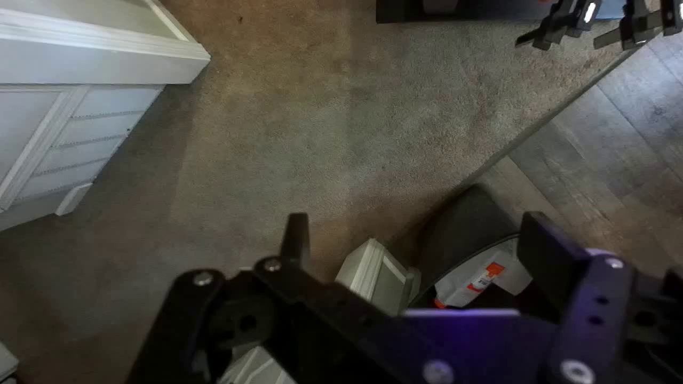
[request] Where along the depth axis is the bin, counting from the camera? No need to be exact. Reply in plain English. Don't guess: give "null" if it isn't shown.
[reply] Depth: 0.9 m.
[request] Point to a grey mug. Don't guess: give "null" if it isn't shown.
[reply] null
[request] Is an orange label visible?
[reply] yes
